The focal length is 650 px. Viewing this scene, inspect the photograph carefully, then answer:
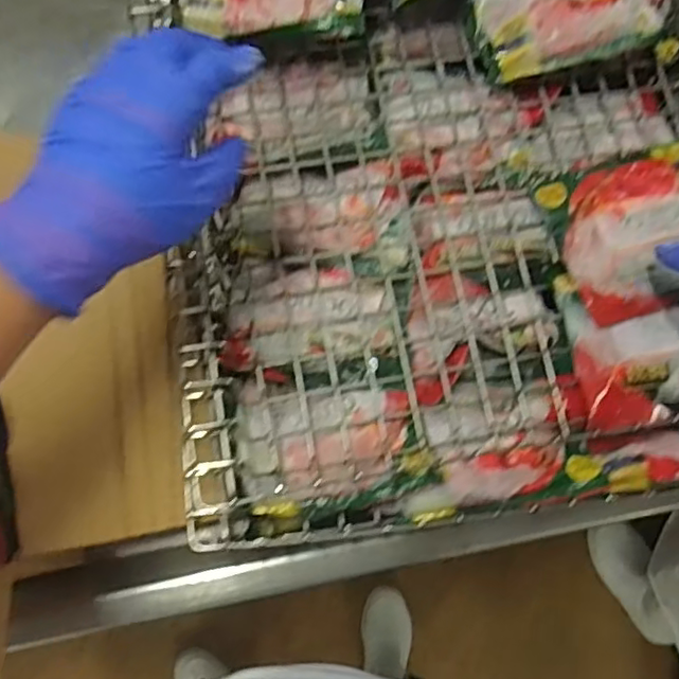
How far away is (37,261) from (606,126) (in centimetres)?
45.0

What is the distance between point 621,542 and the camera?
1.184 metres

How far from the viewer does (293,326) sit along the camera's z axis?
18.59 inches

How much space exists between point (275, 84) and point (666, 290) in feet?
1.105

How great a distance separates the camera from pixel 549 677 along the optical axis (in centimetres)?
116.8

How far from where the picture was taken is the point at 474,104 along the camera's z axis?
0.543 meters

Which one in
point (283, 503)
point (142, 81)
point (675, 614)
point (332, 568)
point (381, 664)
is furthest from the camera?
point (381, 664)

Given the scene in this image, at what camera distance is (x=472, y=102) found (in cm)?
54.5

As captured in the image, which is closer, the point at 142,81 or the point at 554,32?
the point at 142,81

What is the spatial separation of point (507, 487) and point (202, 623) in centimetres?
95.0

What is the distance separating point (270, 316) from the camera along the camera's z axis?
473mm

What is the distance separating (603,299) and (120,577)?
0.411 metres

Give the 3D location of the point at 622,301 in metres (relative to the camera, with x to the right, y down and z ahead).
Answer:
(0.196, -0.023, 0.453)

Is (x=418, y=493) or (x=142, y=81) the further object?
(x=418, y=493)

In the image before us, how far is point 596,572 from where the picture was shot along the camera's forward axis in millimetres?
1205

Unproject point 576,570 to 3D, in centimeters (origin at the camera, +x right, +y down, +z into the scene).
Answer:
(47.1, 46.1, 121.8)

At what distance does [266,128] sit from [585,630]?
3.646 ft

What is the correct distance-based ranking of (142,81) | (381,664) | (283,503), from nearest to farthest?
(142,81), (283,503), (381,664)

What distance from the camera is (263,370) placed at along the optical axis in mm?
459

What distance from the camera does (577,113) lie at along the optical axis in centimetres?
56.2

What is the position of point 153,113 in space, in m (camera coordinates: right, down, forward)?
(-0.090, -0.106, 0.341)

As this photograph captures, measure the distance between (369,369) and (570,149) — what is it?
25.3 centimetres

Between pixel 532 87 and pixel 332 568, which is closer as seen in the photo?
pixel 332 568
